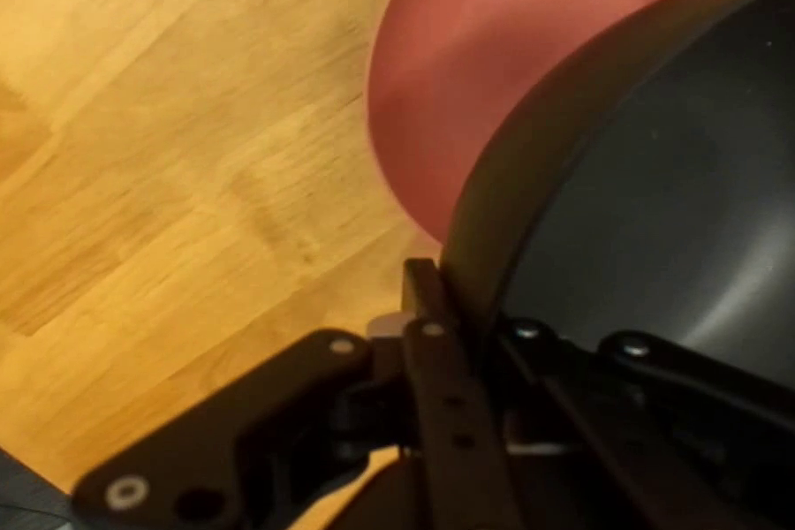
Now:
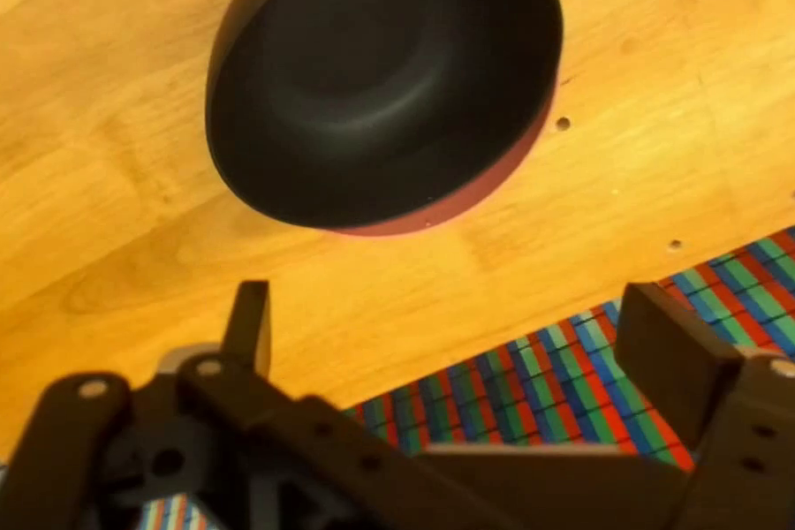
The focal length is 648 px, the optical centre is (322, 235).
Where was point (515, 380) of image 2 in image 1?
hidden
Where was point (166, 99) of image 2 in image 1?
[300, 144]
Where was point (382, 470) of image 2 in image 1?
on the gripper
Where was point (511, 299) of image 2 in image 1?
hidden
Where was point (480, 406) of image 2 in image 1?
hidden
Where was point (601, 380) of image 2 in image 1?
out of view
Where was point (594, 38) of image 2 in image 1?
out of view
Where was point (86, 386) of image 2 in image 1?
on the gripper
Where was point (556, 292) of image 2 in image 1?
hidden
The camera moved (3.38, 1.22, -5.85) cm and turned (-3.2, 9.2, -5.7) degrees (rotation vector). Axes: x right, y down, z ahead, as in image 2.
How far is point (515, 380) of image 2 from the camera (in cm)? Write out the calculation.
Same point in image 1: hidden, so can't triangulate
Estimated depth ≈ 75.4 cm
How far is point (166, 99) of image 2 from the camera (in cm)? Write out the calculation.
Same point in image 1: (300, 144)
Lens distortion: small
With the camera's turn undone = (300, 144) rotated by (3.2, -9.2, 5.7) degrees = (205, 98)
Shift in x = 205 - 166 = 39 px
Pixels from centre = 205 - 322 = -117 px
Depth = (focal length × move right - pixels from centre × move ahead) / shift = (648 × 3.38 - (-117) × (-5.85)) / 39 = (2190.24 - 684.45) / 39 = 1505.79 / 39 = 38.6 cm
